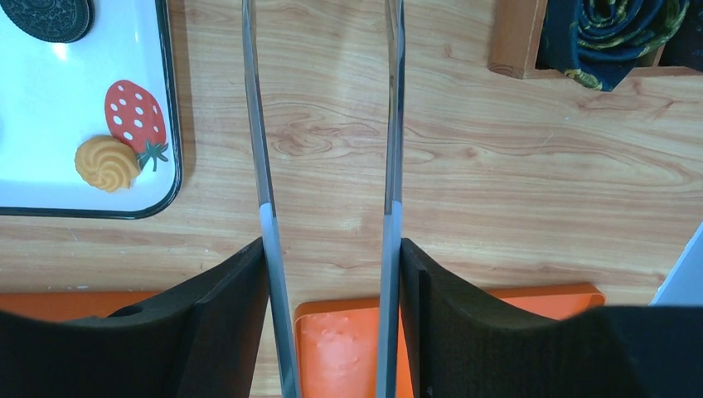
How far does the hand need to go straight ahead to be even with the white strawberry tray at (86, 89)? Report lengths in mm. Number only. -> 128
How far forward until the jaws are level with the golden swirl cookie at (106, 159)? Report lengths in mm. Number only. -> 100
What is the projected distance from the fingertips to the black cookie at (52, 20) along the approach direction? Report lengths in mm. Number only. -> 139
How far must the arm move sideways so the gripper is aligned with the black cookie at (52, 20)? Report lengths in mm. Number only. Positive means left. -> 175
how much do we shift the wrist sideways to center the fingers on the golden swirl cookie at (106, 159)
Report lengths in mm. Number only. Count left as positive. -> 165
